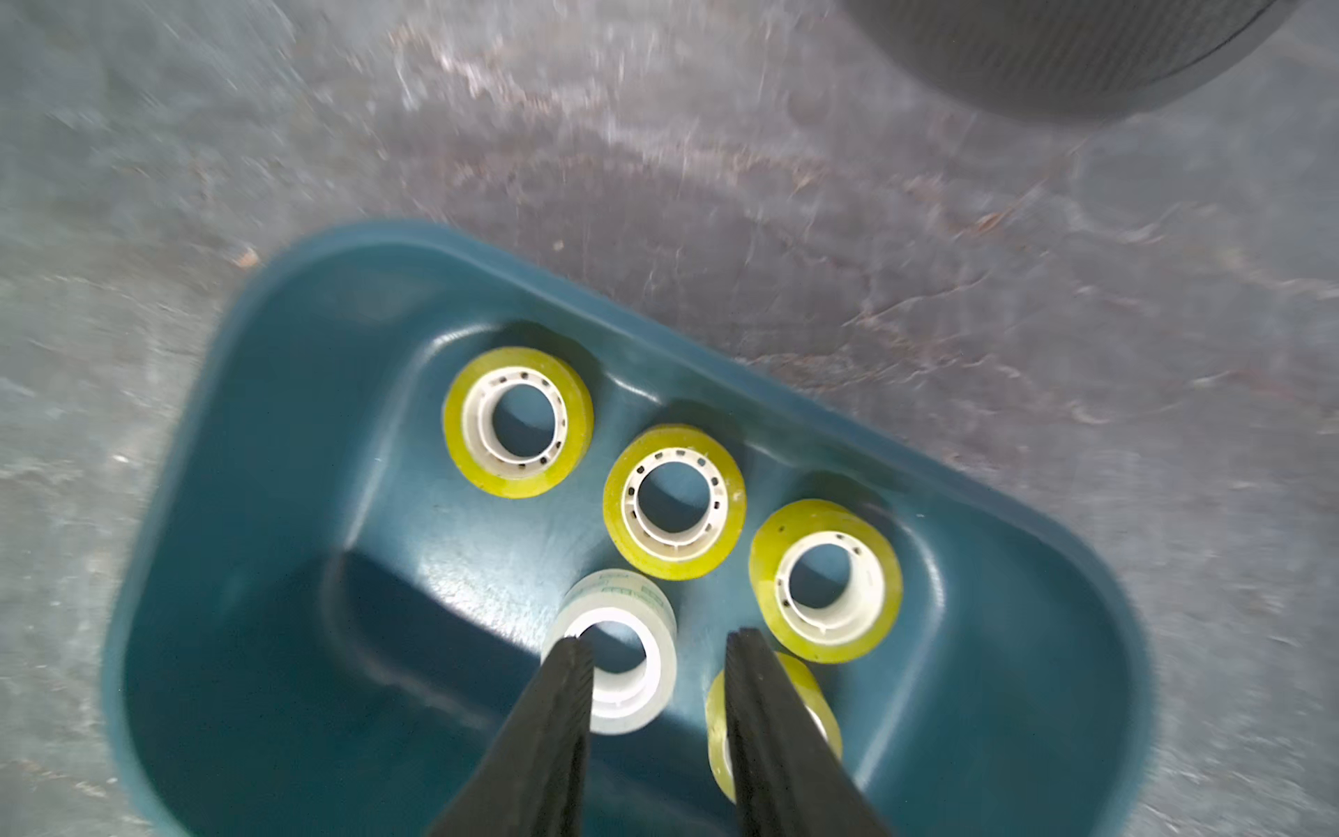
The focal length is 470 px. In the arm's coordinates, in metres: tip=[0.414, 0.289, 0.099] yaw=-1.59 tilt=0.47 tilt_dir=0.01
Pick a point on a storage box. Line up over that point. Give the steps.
Storage box: pixel (289, 406)
Spot straight below the gripper: (664, 567)
Gap right in the picture ≈ -0.114 m
Gap up in the picture ≈ 0.050 m
Picture right, in the arm's axes = (cos(yaw), sin(yaw)) = (cos(-1.59), sin(-1.59)) = (-0.019, -1.000)
Picture up, in the arm's axes = (-sin(yaw), cos(yaw)) = (1.000, -0.019)
Move = gap right × picture right + gap up × picture up = -0.114 × (-0.019, -1.000) + 0.050 × (1.000, -0.019) = (0.052, 0.113) m
Goal = tip + move = (0.414, 0.289) + (0.052, 0.113) = (0.466, 0.402) m
Length of the move = √(0.052² + 0.113²) = 0.124 m
Lined up to begin with (within 0.02 m)? 0.124 ≥ 0.02, so no
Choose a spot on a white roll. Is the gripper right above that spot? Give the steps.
White roll: pixel (639, 699)
Spot straight below the gripper: (664, 567)
Gap right in the picture ≈ -0.009 m
Gap up in the picture ≈ -0.043 m
Picture right, in the arm's axes = (cos(yaw), sin(yaw)) = (cos(-1.59), sin(-1.59)) = (-0.019, -1.000)
Picture up, in the arm's axes = (-sin(yaw), cos(yaw)) = (1.000, -0.019)
Move = gap right × picture right + gap up × picture up = -0.009 × (-0.019, -1.000) + (-0.043) × (1.000, -0.019) = (-0.043, 0.010) m
Goal = tip + move = (0.414, 0.289) + (-0.043, 0.010) = (0.371, 0.299) m
Length of the move = √((-0.043)² + 0.010²) = 0.044 m
Lined up (within 0.02 m)? 0.044 ≥ 0.02, so no
